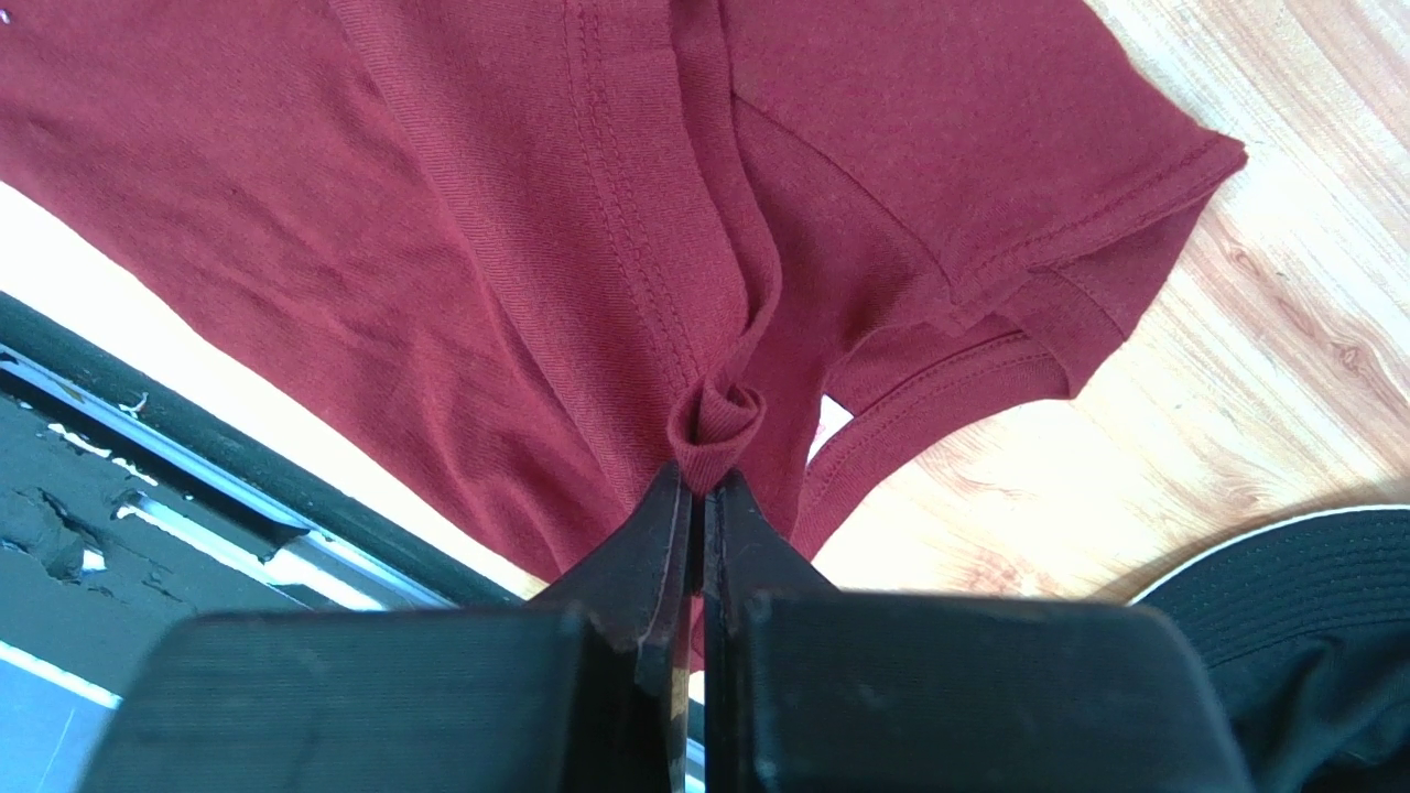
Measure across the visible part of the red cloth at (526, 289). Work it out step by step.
Physical span ≈ 30.9 cm
Edges: (152, 289), (1157, 289)
Span in the image = 1157 − 152 = 1005 px
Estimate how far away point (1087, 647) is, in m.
0.03
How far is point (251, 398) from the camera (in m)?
0.25
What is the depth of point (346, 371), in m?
0.23
